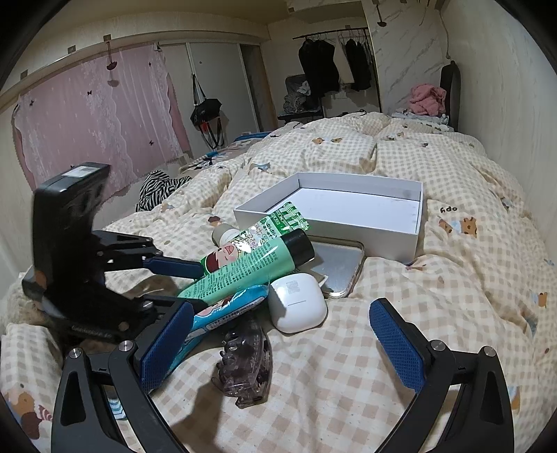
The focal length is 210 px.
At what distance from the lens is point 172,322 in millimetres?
74

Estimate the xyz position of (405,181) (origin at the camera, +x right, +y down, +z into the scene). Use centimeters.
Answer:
(16.9, -7.8, 25.4)

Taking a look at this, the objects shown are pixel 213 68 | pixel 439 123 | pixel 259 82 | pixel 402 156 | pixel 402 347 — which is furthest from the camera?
pixel 259 82

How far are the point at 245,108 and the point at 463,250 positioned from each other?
8.530 feet

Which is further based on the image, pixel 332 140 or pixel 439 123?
pixel 439 123

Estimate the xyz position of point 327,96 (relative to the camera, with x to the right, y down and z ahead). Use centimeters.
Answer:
(54.0, -169.9, 213.8)

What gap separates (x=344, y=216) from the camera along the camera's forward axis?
261 millimetres

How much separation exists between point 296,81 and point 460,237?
2701 mm

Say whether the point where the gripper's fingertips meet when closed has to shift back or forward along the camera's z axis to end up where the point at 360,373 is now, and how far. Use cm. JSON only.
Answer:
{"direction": "back", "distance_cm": 4.8}

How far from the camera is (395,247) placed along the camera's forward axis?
0.160 metres

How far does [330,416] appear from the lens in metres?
0.064

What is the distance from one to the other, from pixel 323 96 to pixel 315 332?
8.484 feet

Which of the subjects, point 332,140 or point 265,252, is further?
point 332,140

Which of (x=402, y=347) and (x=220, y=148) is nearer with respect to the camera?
(x=402, y=347)

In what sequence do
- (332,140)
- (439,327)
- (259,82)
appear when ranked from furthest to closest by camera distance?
(259,82)
(332,140)
(439,327)

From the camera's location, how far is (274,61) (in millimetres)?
2114

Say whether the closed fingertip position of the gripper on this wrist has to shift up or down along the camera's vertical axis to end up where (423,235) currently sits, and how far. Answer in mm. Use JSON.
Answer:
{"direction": "up", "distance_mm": 39}

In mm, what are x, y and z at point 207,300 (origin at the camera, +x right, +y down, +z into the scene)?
(-51, 42, 135)

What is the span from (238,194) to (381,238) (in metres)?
0.259

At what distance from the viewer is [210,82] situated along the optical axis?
167.7cm

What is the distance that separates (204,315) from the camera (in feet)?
0.378

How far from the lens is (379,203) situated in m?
0.272

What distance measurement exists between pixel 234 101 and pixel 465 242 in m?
2.498

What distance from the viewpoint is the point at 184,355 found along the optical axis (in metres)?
0.110

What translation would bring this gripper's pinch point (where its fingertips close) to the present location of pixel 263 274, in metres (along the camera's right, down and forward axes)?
(-0.014, -0.012, 0.012)

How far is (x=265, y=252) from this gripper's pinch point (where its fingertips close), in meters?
0.034

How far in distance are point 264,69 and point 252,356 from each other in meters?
3.147
